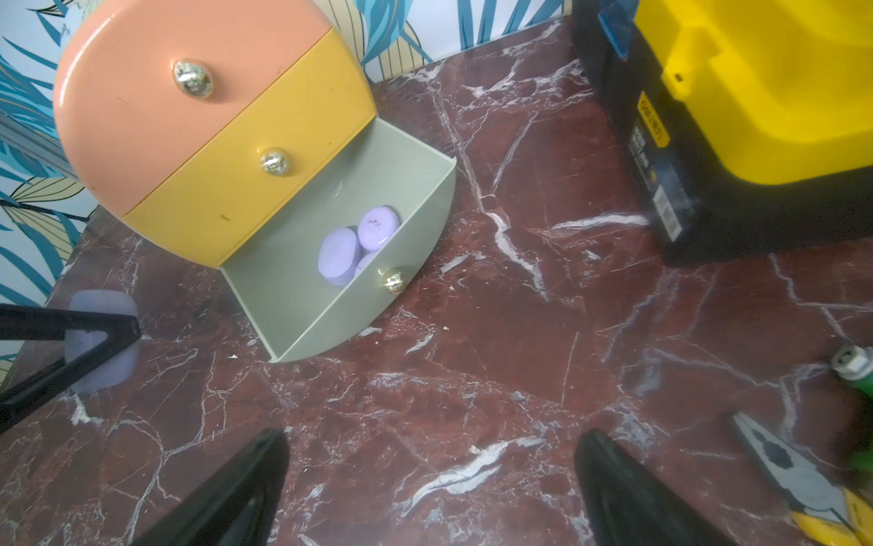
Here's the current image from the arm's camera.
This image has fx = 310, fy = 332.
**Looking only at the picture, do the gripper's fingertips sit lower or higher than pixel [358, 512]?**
higher

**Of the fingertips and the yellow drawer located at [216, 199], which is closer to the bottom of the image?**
the fingertips

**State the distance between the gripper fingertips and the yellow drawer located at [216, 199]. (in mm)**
265

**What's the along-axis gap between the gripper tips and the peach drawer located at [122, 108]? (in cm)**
16

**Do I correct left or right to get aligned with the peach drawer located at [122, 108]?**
left

